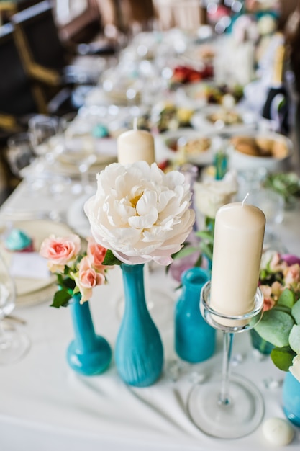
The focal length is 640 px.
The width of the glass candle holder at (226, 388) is 9 cm.
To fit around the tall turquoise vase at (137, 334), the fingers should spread 6 cm.
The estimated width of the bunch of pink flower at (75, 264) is 9 cm.
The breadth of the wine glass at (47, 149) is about 7 cm.
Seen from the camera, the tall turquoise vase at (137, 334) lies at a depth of 88 cm.
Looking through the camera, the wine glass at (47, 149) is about 159 cm away.
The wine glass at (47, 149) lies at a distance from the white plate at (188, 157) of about 37 cm.
